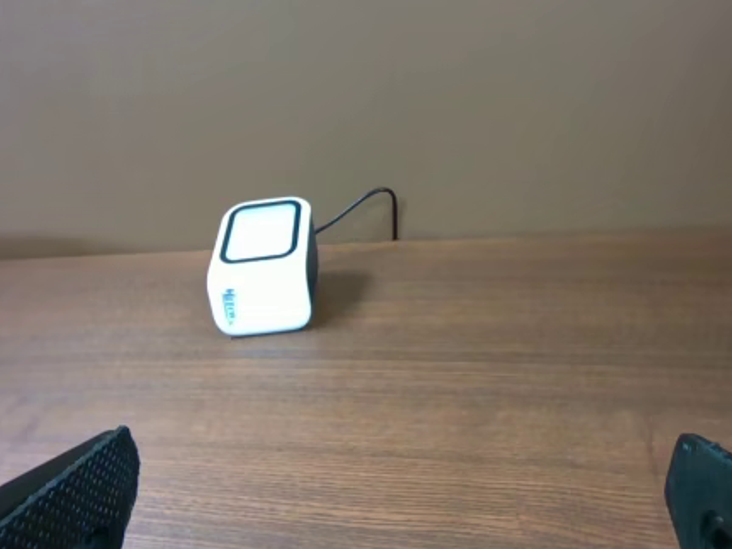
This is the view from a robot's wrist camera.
Query: I'm aiming for the white barcode scanner near x=262, y=272: left or right from here? Tell me briefly.
Result: Left for the white barcode scanner near x=262, y=272.
Query: How far must you still advance to be level with the white barcode scanner near x=262, y=272 in inches? Tell me briefly.
Result: 14.1 inches.
